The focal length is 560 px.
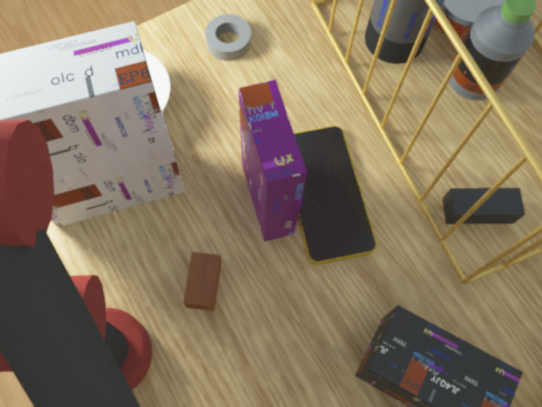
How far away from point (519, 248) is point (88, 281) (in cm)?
46.7

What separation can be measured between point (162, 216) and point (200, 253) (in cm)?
7.4

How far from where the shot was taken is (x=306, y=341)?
57.9 cm

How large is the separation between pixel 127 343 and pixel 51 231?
16.9 cm

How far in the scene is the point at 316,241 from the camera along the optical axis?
2.003ft

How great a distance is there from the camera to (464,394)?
0.498 metres

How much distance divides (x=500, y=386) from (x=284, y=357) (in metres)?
0.201

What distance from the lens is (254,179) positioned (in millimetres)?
554

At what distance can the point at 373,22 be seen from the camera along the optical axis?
0.676 meters

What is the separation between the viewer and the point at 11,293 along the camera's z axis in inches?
10.81

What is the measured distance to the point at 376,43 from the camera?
692 mm

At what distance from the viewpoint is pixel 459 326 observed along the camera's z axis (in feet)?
1.933

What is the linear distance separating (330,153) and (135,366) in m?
0.315

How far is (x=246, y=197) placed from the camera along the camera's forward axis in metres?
0.636

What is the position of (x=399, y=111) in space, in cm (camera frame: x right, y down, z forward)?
(15.5, -11.1, 68.3)

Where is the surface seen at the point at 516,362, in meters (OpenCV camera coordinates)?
(0.249, 0.161, 0.578)

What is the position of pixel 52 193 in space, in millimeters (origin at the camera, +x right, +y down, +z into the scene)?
(-123, -5, 311)

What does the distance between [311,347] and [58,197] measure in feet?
0.978
